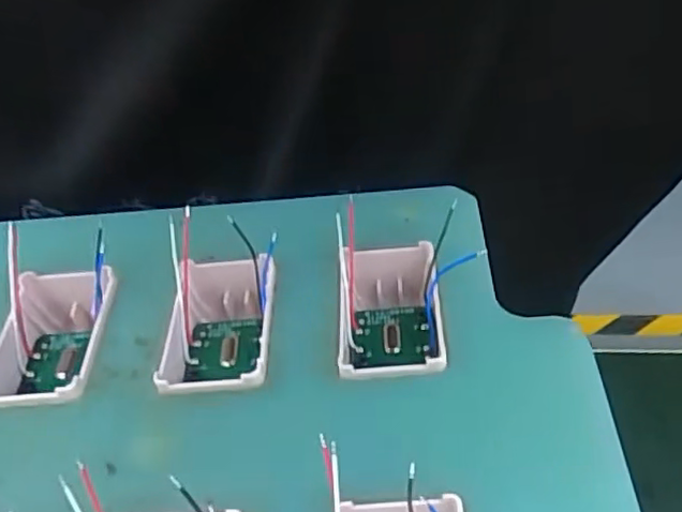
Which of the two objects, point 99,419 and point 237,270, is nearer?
point 99,419

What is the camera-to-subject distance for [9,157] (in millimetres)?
255

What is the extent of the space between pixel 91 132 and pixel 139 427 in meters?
0.153

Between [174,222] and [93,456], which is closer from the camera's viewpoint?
[93,456]

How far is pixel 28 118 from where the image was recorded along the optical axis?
24.4 cm

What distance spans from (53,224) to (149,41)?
10.1 cm

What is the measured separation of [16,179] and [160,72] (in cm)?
7.5

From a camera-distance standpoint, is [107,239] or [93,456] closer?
[93,456]

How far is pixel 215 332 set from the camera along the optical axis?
13.7cm

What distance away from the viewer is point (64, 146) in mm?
245

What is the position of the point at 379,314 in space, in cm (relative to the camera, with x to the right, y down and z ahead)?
(0.8, 1.2, 13.3)

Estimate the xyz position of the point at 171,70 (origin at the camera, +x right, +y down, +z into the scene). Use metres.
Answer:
(-0.052, -0.056, 0.225)

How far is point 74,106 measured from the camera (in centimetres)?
23.8

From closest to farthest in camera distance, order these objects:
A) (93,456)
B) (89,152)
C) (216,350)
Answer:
(93,456) → (216,350) → (89,152)

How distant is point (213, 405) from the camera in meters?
0.114

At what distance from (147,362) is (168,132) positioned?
129 millimetres

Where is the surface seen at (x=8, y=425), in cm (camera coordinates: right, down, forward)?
(-5.7, 3.0, 11.7)

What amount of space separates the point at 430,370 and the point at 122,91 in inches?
6.40

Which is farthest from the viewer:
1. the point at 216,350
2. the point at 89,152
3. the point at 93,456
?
the point at 89,152

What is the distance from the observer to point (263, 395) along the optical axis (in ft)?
0.376

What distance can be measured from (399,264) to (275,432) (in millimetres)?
46

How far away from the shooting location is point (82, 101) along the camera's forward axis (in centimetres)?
23.7

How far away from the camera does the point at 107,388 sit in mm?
120
